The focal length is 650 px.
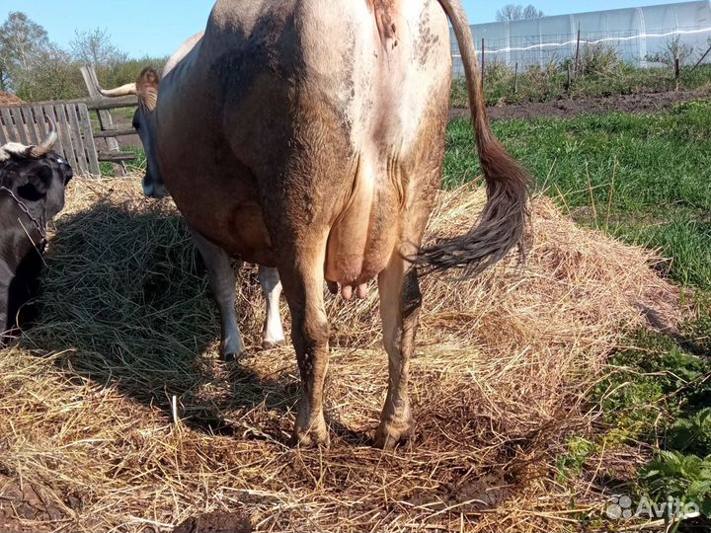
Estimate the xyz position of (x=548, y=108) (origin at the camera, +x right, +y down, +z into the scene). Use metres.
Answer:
(5.28, -4.34, 17.72)

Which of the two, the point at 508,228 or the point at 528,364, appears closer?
the point at 508,228

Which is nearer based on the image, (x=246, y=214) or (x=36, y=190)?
(x=246, y=214)

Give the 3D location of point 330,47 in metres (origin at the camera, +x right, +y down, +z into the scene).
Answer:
(-0.10, -0.86, 2.55)

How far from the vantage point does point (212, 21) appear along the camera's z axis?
313 cm

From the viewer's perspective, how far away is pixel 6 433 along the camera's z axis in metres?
3.44

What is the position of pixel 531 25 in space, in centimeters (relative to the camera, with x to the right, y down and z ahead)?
(857, -1173, 3145)

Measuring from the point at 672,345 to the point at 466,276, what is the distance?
6.82 ft

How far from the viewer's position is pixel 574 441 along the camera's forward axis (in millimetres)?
3248

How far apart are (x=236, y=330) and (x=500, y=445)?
6.83 ft

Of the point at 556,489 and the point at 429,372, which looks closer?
the point at 556,489

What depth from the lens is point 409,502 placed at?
2834 millimetres

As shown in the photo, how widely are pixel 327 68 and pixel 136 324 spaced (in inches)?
121

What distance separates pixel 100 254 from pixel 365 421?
3.21 metres

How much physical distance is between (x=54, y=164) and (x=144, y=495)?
3.82 meters

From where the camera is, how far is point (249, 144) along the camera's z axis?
290 cm

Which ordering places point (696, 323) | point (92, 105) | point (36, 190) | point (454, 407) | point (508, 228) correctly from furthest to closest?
point (92, 105) > point (36, 190) > point (696, 323) > point (454, 407) > point (508, 228)

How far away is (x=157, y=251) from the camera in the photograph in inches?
218

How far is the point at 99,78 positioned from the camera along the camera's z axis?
29.8 meters

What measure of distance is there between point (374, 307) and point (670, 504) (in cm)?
260

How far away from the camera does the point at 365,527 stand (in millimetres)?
2732

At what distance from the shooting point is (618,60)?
74.3 ft

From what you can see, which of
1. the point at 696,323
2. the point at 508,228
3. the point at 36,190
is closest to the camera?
the point at 508,228
